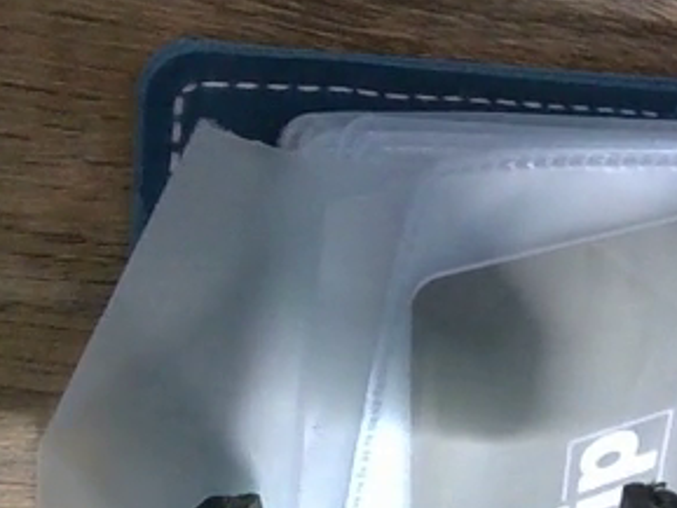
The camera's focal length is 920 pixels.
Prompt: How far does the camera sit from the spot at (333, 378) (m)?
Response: The camera is 0.091 m from the spot at (333, 378).

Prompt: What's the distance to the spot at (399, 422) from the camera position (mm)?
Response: 96 mm.

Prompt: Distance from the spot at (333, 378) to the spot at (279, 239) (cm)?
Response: It's about 1.6 cm.

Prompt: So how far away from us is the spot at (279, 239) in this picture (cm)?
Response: About 8.4 cm from the camera.

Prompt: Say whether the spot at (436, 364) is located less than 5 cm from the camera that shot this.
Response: no

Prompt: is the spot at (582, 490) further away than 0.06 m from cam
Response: yes

